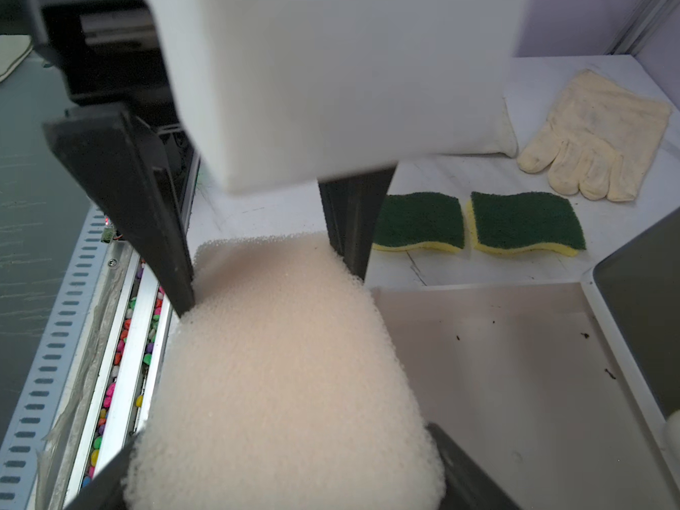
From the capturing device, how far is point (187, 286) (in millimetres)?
107

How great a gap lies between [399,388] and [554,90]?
656 millimetres

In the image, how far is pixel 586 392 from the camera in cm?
27.8

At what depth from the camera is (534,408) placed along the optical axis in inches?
10.60

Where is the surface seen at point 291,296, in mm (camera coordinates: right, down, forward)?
(-17, 13, 115)

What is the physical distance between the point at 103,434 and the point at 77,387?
52mm

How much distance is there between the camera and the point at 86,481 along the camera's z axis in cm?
26.7

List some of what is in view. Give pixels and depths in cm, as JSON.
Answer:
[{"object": "pulled-out white drawer", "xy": [515, 374], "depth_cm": 27.9}]

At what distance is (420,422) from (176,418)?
0.059 metres

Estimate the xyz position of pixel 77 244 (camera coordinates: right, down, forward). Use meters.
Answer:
(-0.320, -0.011, 0.369)

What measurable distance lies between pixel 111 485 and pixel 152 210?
6.3 cm

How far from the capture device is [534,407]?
0.883 feet

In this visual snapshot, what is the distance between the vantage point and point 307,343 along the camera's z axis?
0.100m

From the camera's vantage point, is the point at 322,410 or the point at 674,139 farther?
the point at 674,139

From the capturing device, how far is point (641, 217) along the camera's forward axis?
48.2cm

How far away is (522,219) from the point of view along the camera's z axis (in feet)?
1.408

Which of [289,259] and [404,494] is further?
[289,259]

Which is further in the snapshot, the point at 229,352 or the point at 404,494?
the point at 229,352
